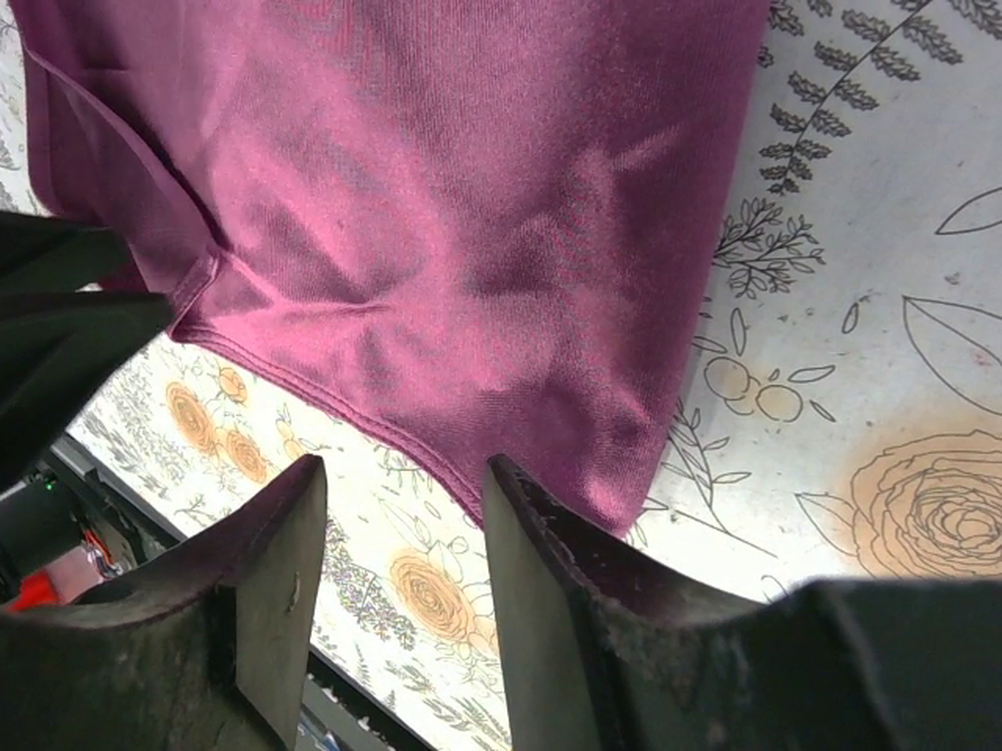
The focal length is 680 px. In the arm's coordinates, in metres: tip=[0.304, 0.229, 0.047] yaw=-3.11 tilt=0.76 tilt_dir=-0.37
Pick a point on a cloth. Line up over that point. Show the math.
Cloth: at (407, 183)
Going straight down, the gripper lands at: (503, 390)
Offset right in the image ~ -0.031 m
Offset up in the image ~ 0.047 m
Image right, in the arm's axes = (cos(yaw), sin(yaw)) = (cos(-3.11), sin(-3.11)) = (-1.000, -0.032)
Image up, in the arm's axes = (-sin(yaw), cos(yaw)) = (0.032, -1.000)
Move = offset right * image right + offset up * image up = -0.031 * (-1.000, -0.032) + 0.047 * (0.032, -1.000) = (0.033, -0.046) m
New position = tip + move = (0.304, 0.229) + (0.033, -0.046) = (0.337, 0.183) m
Length of the move = sqrt(0.033**2 + (-0.046)**2) = 0.057 m
Already lined up (within 0.02 m)? 0.057 >= 0.02, so no
